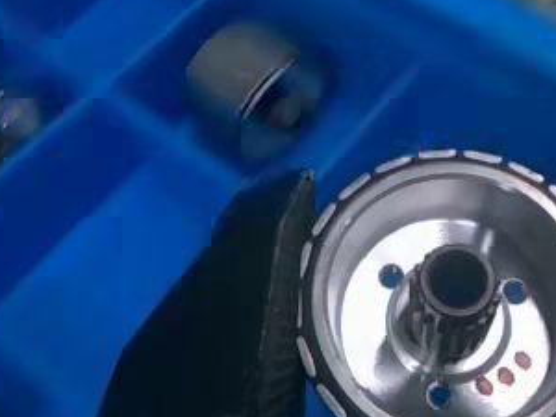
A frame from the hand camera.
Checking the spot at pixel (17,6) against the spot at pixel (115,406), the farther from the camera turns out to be the spot at pixel (17,6).
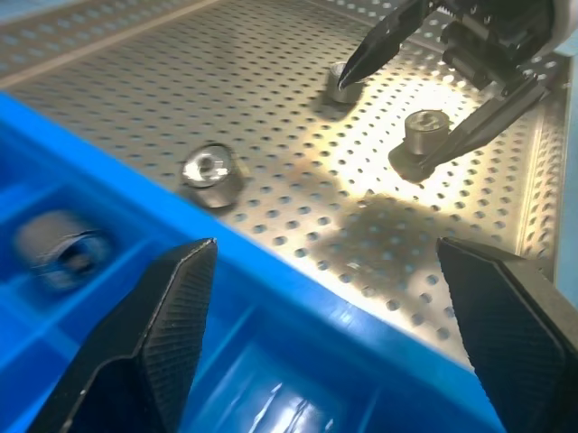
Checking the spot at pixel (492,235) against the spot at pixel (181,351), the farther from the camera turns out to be the spot at pixel (492,235).
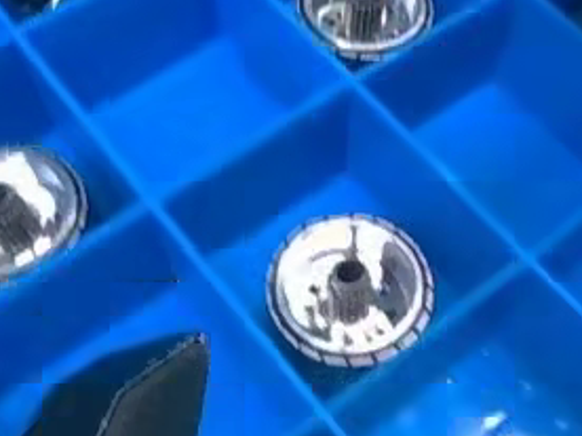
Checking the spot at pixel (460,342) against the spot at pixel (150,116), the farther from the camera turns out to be the spot at pixel (150,116).
